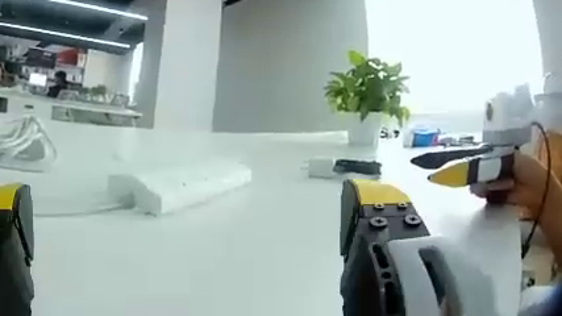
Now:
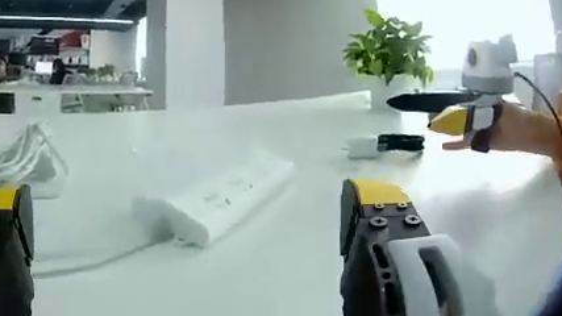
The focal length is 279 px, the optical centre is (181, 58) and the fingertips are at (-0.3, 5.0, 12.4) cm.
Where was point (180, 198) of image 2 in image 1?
[145, 176]
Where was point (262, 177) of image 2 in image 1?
[221, 174]
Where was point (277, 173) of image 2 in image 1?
[235, 174]
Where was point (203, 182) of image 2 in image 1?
[168, 170]
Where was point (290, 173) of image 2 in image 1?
[246, 176]
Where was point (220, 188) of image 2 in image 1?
[180, 176]
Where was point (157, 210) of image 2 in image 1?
[127, 185]
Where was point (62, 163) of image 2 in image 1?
[53, 149]
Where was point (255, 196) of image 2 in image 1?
[211, 187]
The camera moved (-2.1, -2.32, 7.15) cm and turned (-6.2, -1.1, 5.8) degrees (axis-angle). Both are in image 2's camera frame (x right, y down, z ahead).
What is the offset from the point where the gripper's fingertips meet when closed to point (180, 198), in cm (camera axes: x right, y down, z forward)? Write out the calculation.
Same point in image 1: (145, 176)
Lens distortion: large, but it has little effect on this depth
With the camera's turn undone = (145, 176) rotated by (6.2, 1.1, -5.8) degrees = (162, 144)
Shift in y = 144 - 198 = -54 px
Pixels from centre = 144 - 58 = 86 px
Depth = (focal length * move down - pixels from centre * move ahead) / shift = (279 * (-2.32) - 86 * 7.15) / (-54) = (-647.28 - 614.9) / (-54) = -1262.18 / (-54) = 23.4 cm
Right of the camera: about -0.1 cm
Down from the camera: about 12.9 cm
Offset = (right, down, depth) - fingertips = (-0.1, 12.9, 23.4) - (-0.3, 5.0, 12.4) = (0.2, 7.9, 11.0) cm
If I closed now, would that point be between the fingertips? no
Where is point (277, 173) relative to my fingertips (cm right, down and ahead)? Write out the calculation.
Same point in image 1: (235, 174)
Lens distortion: too large to triangulate
Depth: about 28.1 cm
Right of the camera: about 10.7 cm
Down from the camera: about 12.9 cm
Offset = (right, down, depth) - fingertips = (10.7, 12.9, 28.1) - (-0.3, 5.0, 12.4) = (11.0, 7.9, 15.7) cm
If I closed now, would that point be between the fingertips? no
